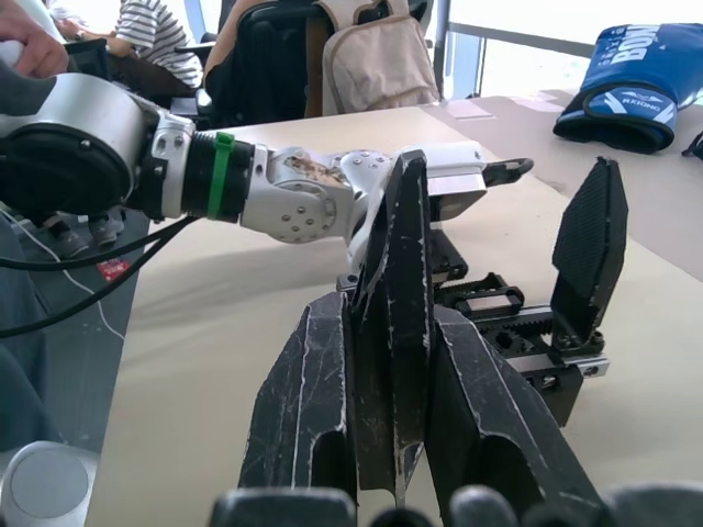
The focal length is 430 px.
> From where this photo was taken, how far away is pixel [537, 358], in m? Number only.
0.164
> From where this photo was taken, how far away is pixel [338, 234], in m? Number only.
0.301
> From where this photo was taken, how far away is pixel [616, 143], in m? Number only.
0.546
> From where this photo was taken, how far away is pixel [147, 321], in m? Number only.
0.289
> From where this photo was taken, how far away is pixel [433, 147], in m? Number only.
0.210
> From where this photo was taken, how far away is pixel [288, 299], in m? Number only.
0.307
